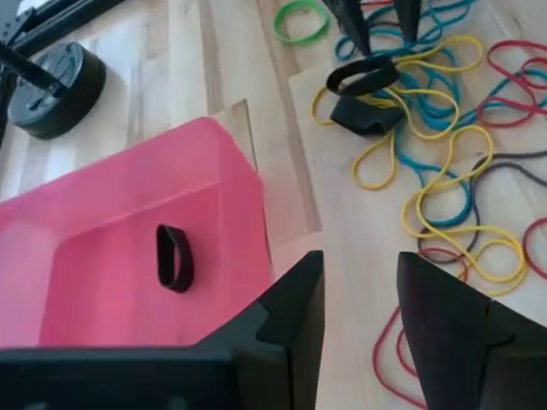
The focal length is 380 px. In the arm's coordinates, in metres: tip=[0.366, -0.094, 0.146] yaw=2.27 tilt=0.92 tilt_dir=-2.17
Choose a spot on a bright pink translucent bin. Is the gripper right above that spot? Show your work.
Bright pink translucent bin: pixel (55, 286)
Spot straight below the gripper: (424, 345)
Error right in the picture ≈ -0.330 m
Error up in the picture ≈ 0.068 m
Picture right, in the arm's axes = (cos(yaw), sin(yaw)) = (cos(2.27), sin(2.27)) = (-0.644, 0.765)
Picture up, in the arm's axes = (-sin(yaw), cos(yaw)) = (-0.765, -0.644)
Move = error right × picture right + error up × picture up = -0.330 × (-0.644, 0.765) + 0.068 × (-0.765, -0.644) = (0.161, -0.296) m
Target = tip + move = (0.366, -0.094) + (0.161, -0.296) = (0.527, -0.390) m
Length of the move = √(0.161² + (-0.296)²) = 0.337 m
Lined up (within 0.02 m)? 0.337 ≥ 0.02, so no
